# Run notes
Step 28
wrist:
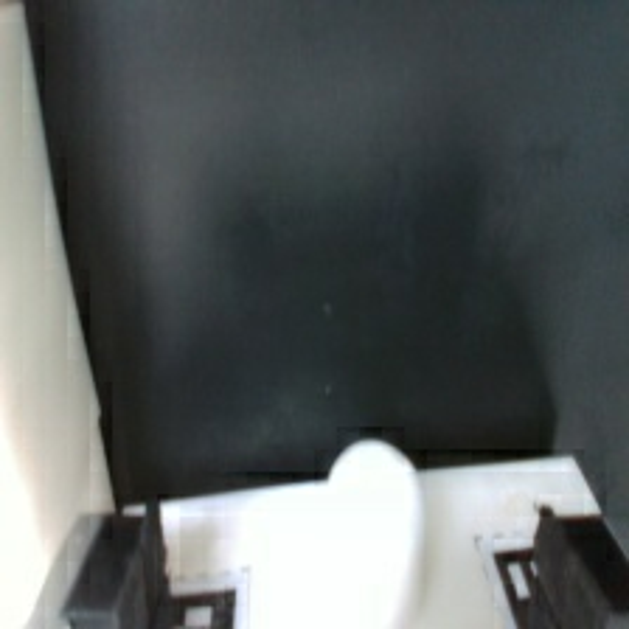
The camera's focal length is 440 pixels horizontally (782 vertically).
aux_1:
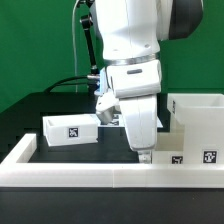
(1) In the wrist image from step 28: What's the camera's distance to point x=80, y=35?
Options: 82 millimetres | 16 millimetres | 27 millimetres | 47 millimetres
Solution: 82 millimetres
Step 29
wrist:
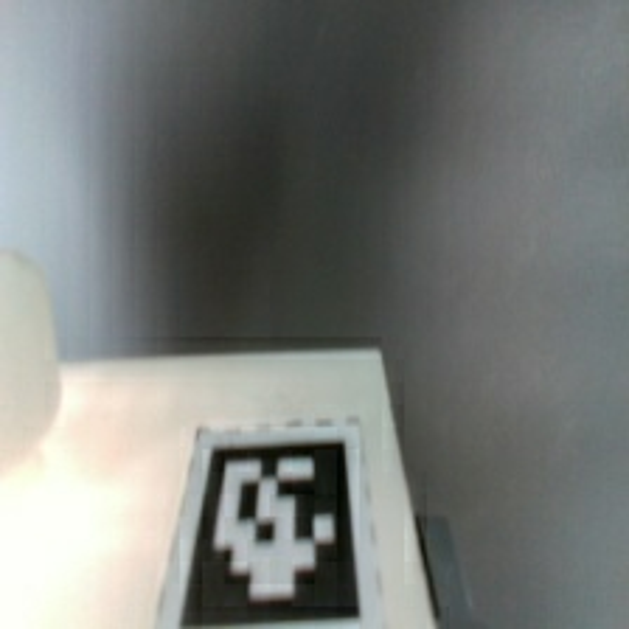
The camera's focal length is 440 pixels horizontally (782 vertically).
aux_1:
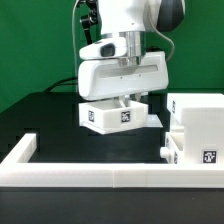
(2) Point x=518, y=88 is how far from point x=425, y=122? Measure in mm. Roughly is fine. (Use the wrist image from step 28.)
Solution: 19 millimetres
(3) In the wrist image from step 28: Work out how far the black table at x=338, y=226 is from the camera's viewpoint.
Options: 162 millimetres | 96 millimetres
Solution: 96 millimetres
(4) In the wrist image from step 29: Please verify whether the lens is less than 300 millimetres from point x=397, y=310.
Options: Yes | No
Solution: Yes
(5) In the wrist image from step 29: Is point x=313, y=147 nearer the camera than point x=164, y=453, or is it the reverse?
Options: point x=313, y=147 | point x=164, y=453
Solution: point x=164, y=453
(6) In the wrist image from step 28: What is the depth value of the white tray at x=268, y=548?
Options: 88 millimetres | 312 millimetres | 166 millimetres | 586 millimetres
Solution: 88 millimetres
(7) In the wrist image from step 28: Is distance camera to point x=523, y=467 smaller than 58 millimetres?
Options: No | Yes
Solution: No
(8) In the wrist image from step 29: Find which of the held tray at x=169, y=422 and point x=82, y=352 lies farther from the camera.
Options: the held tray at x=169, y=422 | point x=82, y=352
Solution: point x=82, y=352
